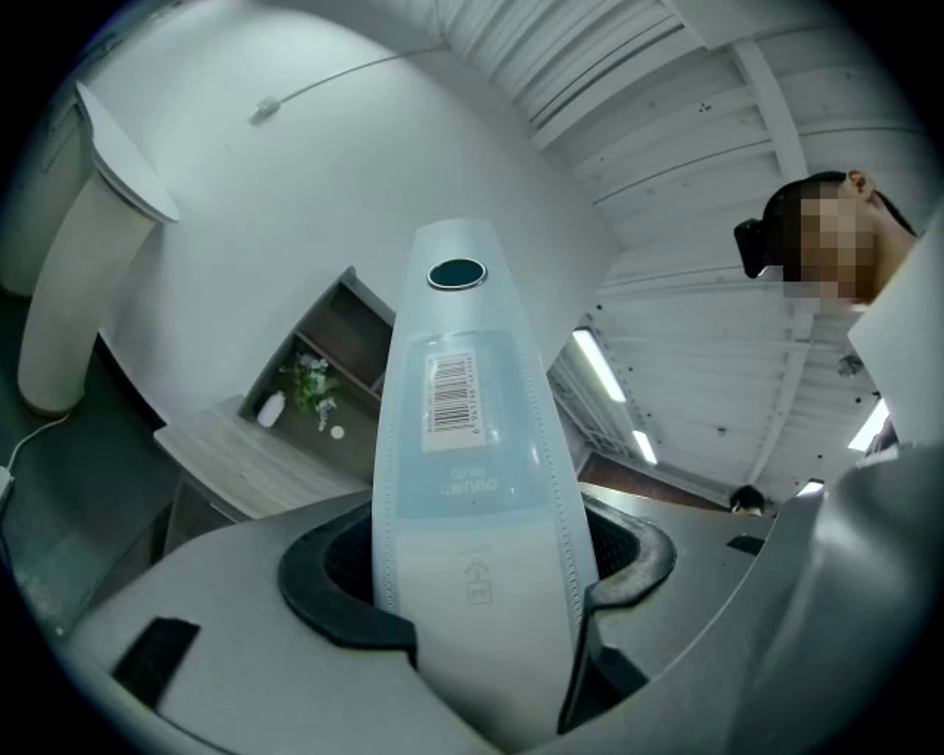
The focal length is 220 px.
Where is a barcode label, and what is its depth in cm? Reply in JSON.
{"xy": [450, 401], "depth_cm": 8.9}
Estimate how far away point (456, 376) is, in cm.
9.6
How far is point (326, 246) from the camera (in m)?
0.68
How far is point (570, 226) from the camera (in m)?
1.18
